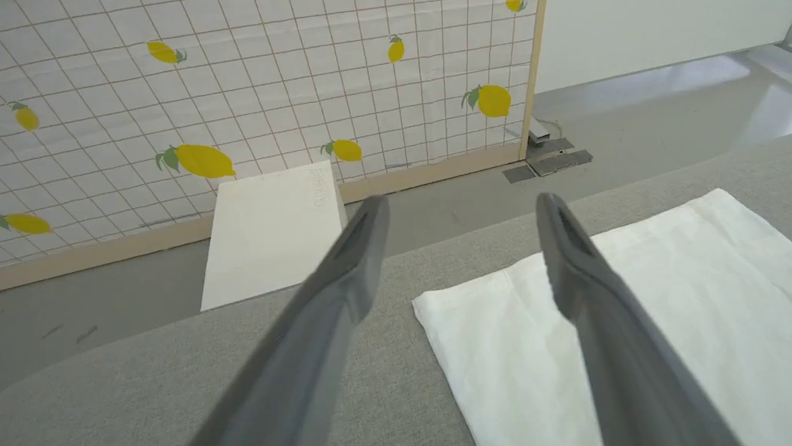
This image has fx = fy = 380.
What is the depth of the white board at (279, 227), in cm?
63.6
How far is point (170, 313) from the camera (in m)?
0.708
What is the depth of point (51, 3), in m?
0.481
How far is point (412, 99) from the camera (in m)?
0.767
